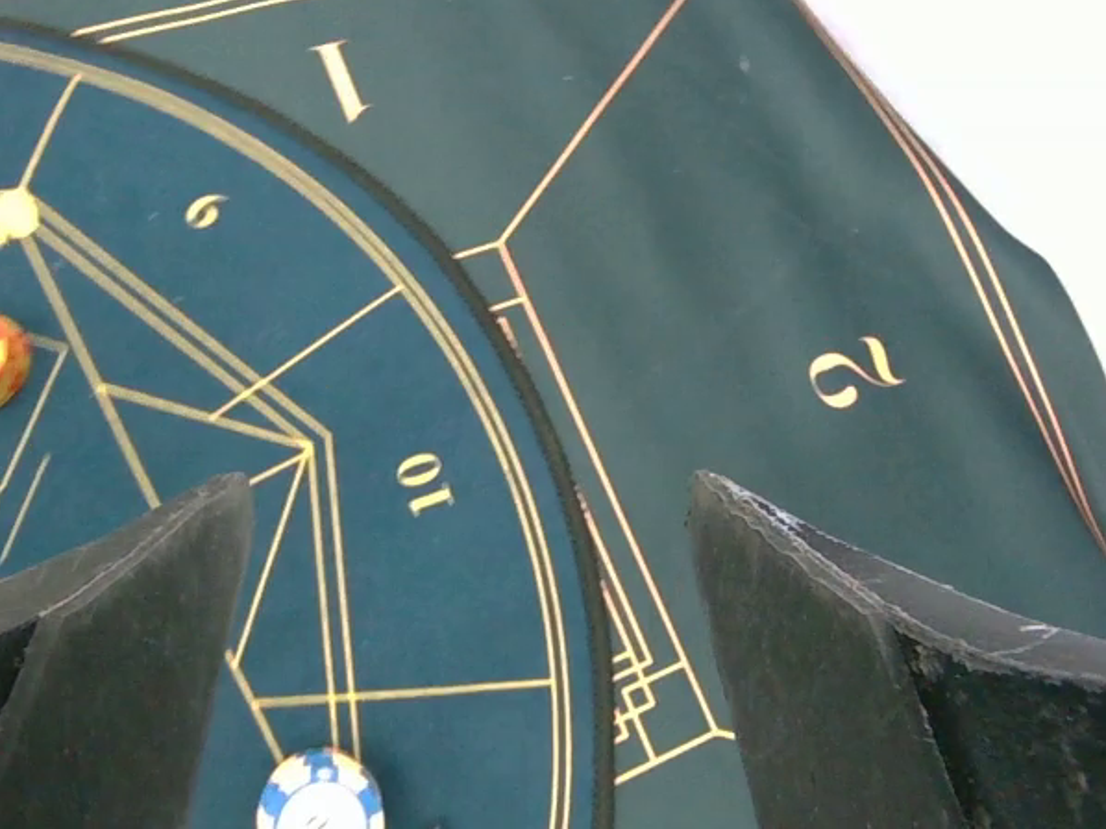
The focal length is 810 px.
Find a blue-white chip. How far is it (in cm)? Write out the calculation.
Position in the image: (319, 792)
Edges: (265, 788), (376, 788)
Span in the image = 376 - 265 = 111 px
True span ≈ 3.7 cm
Depth = focal length × true span / span in the image = 810 × 3.7 / 111 = 27.0 cm
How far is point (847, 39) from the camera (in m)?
0.414
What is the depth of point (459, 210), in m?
0.354
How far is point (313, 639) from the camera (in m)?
0.293
